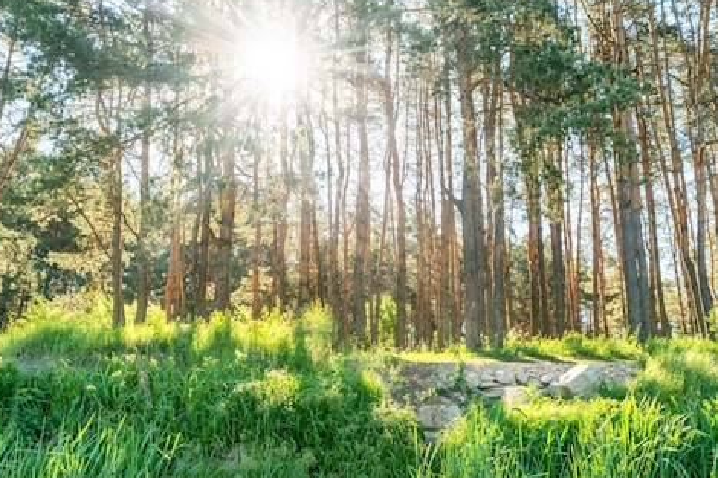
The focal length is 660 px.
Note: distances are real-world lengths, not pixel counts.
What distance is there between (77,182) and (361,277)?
6.44 metres

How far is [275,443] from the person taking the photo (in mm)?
6528

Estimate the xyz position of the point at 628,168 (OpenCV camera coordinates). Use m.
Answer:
(4.80, -1.25, 11.78)

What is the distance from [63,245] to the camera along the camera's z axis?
1076 inches

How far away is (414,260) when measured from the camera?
97.2 ft

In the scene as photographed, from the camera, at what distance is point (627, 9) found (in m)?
17.0

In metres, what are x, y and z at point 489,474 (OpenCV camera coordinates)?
(1.09, 1.96, 5.46)

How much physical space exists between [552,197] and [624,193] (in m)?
1.74

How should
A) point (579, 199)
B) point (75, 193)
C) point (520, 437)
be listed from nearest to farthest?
point (520, 437) → point (75, 193) → point (579, 199)

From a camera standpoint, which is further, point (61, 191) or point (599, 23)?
point (599, 23)

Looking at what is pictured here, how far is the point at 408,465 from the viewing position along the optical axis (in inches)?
246

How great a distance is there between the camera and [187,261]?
1204 inches

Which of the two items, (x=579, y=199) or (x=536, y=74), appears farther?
(x=579, y=199)

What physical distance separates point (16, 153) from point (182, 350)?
10246 mm

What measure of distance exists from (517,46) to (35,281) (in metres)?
16.1

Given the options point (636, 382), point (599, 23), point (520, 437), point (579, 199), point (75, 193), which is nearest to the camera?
point (520, 437)

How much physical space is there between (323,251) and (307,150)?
42.6 feet

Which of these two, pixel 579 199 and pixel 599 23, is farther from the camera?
pixel 579 199

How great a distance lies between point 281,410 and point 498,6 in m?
8.28

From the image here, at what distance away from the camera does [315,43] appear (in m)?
13.1

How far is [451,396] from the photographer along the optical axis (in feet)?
25.9

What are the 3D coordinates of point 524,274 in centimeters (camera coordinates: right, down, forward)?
(728, 155, 2898)

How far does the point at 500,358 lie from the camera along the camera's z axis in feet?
36.3
